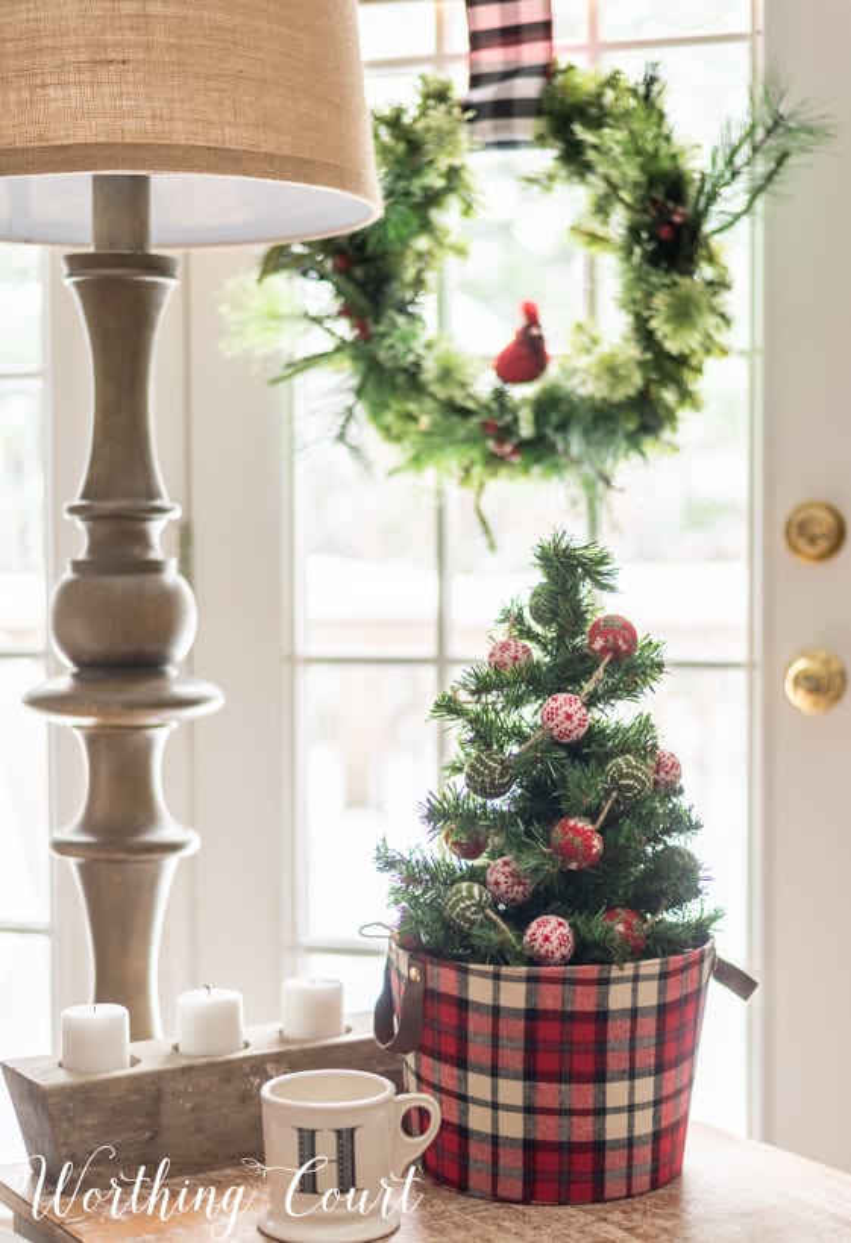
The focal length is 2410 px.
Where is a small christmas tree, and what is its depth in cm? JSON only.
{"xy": [554, 793], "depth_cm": 167.0}
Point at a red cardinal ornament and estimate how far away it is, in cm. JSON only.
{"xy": [524, 350], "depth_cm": 234.3}
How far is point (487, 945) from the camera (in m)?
1.628
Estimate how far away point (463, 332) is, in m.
2.448
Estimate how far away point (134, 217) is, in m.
1.951
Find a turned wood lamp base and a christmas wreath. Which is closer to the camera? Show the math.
Turned wood lamp base: at (123, 617), depth ~ 191.6 cm
Christmas wreath: at (525, 379), depth ~ 234.7 cm
Compare the depths: 191.6 < 234.7
Closer to the camera: turned wood lamp base
